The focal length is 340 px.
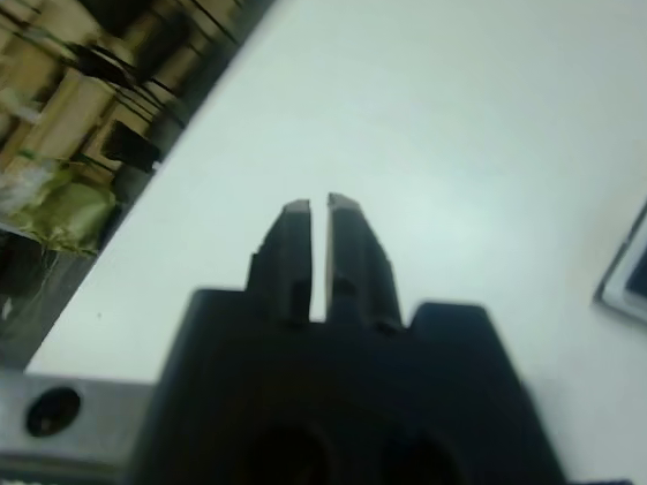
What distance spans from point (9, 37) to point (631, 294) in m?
3.034

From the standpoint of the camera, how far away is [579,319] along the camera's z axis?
191 millimetres

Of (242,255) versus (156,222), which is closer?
(242,255)

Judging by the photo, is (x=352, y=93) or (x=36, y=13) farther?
(x=36, y=13)

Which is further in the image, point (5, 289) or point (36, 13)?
point (5, 289)

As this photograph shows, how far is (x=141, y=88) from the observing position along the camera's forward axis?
6.937 ft

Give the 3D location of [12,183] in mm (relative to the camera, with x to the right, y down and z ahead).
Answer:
(-1774, -335, 1878)

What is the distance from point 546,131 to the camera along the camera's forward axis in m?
0.240

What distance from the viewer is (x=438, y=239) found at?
253 mm

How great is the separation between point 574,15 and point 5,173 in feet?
8.697

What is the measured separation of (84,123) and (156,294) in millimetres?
2410

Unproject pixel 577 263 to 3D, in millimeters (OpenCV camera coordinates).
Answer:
(150, 12, 202)

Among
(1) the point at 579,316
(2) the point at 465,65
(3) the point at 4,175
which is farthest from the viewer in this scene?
(3) the point at 4,175

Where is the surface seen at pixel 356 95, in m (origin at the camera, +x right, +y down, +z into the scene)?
(0.035, -0.157, 0.357)

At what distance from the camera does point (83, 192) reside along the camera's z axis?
202.7cm

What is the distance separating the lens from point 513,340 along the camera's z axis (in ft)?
0.671

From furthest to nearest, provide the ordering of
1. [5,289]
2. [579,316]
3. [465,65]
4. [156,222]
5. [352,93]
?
[5,289], [156,222], [352,93], [465,65], [579,316]

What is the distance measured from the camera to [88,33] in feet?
6.945

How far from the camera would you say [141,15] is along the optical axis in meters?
1.960

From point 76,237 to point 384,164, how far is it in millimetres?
2322

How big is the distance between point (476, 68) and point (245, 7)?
2.698 metres

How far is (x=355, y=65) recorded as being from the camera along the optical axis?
0.376 metres

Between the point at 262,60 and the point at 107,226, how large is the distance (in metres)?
2.139
